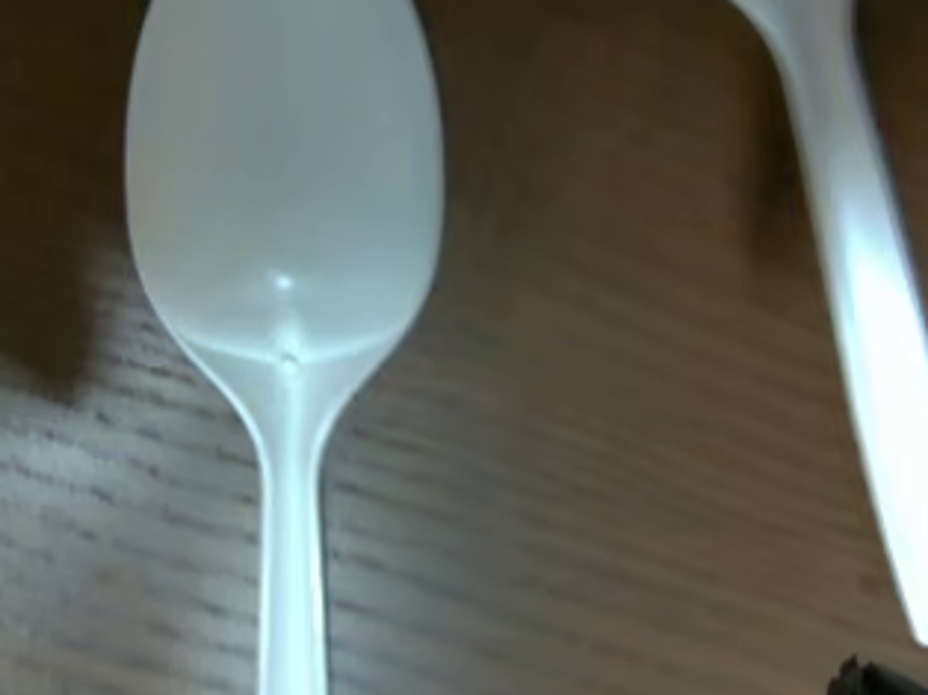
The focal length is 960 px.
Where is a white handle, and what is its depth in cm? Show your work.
Position in the image: (894, 385)
Endpoints: (839, 342), (923, 324)
Size in the image = sqrt((923 - 839)^2 + (342 - 324)^2) = 86 px
Physical size: about 1.1 cm
Distance = focal length * physical size / size in the image = 960 * 1.1 / 86 = 12.3 cm
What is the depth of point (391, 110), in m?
0.112
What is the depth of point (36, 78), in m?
0.109
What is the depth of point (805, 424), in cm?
13.7
